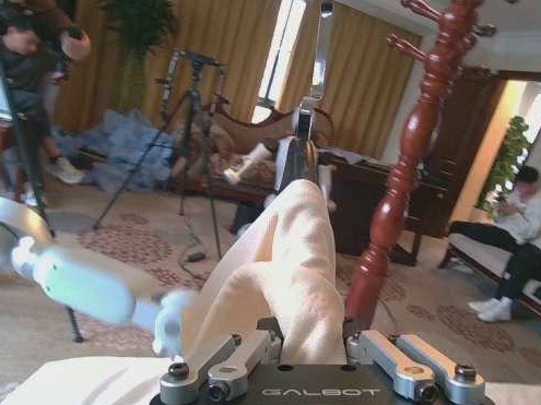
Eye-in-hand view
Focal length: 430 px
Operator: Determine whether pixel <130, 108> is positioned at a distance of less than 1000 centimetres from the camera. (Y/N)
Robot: Y
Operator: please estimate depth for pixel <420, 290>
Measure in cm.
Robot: Approx. 338.6 centimetres
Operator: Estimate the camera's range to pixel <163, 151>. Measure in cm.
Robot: Approx. 385.4 centimetres
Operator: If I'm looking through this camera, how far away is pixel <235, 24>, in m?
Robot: Approx. 4.650 metres
